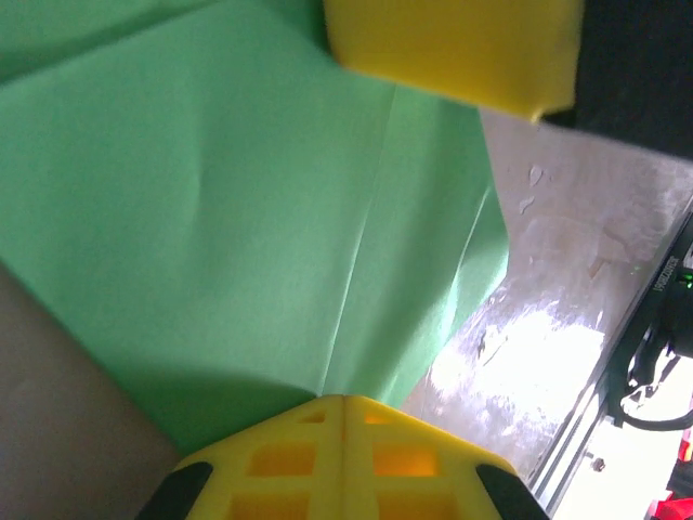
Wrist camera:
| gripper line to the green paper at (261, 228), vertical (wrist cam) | Up by 5 cm |
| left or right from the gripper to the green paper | Left |
